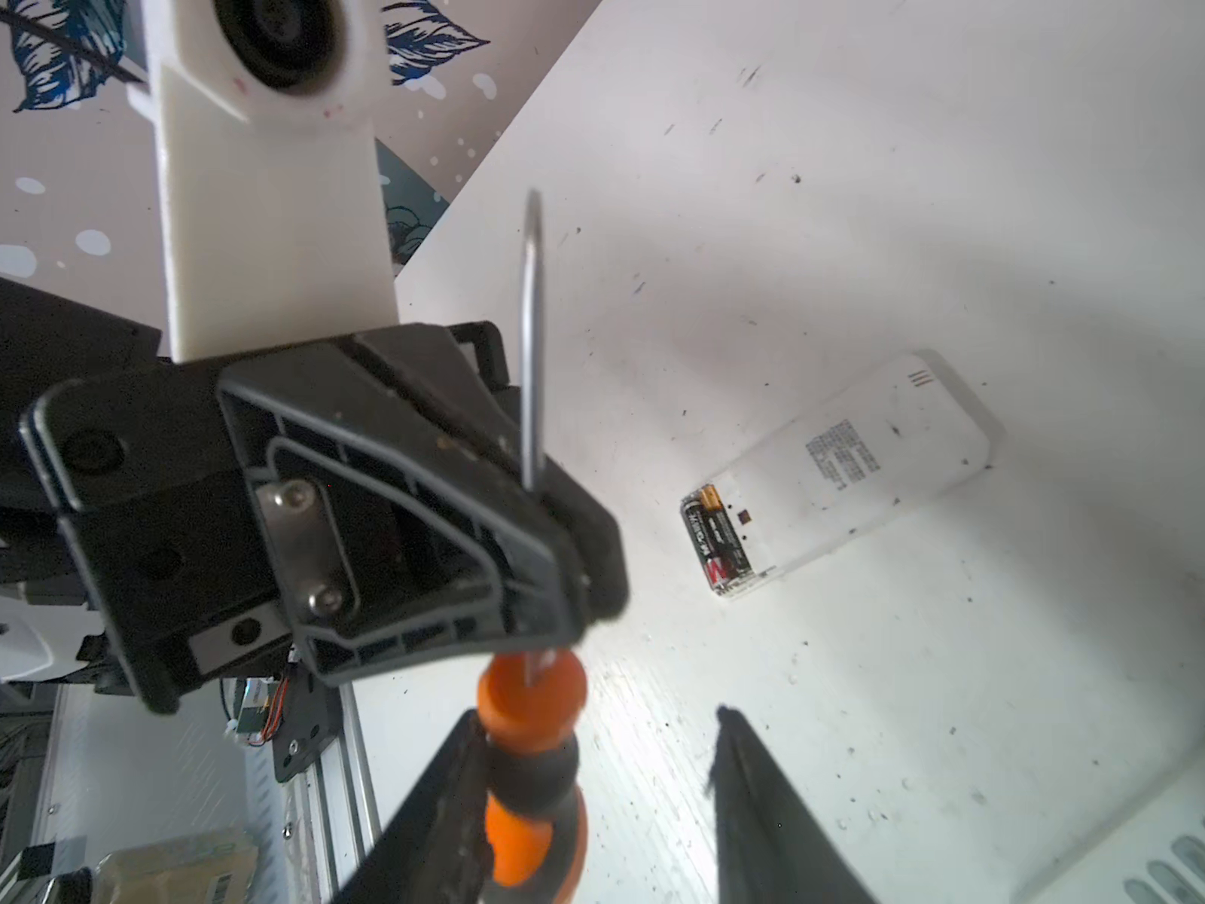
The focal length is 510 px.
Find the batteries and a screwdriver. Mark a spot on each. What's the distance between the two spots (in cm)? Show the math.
Batteries: at (716, 539), depth ≈ 24.4 cm
Screwdriver: at (529, 700), depth ≈ 8.8 cm
Offset in the image plane ≈ 6.7 cm
Depth offset = 24.4 − 8.8 = 15.6 cm
Distance = √(offset in the image plane² + depth offset²) = √(6.7² + 15.6²) = 17.0 cm
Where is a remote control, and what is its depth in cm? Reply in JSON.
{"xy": [846, 471], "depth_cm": 21.7}
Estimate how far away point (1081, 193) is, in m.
0.214
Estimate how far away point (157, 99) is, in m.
0.089
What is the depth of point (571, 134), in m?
0.437
